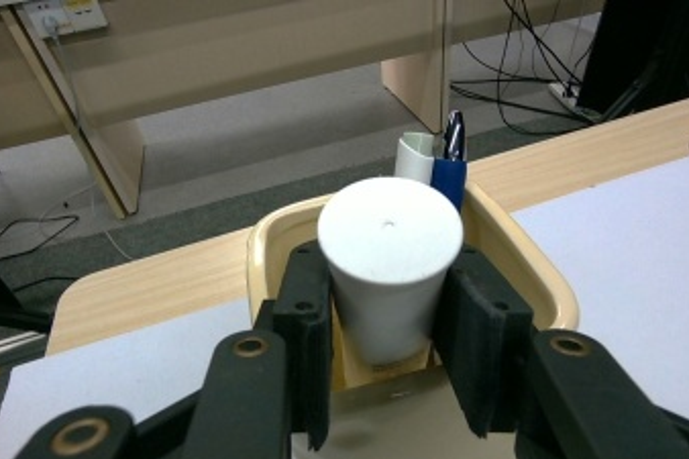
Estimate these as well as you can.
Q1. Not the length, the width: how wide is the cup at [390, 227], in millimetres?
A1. That'd be about 24 mm.

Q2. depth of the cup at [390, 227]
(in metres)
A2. That's 0.090 m.

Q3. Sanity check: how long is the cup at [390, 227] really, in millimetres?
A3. 42 mm, roughly.

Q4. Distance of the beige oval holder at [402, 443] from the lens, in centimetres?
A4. Roughly 11.2 cm from the viewpoint.

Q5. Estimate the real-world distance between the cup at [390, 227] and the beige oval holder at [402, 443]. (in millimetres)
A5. approx 59 mm

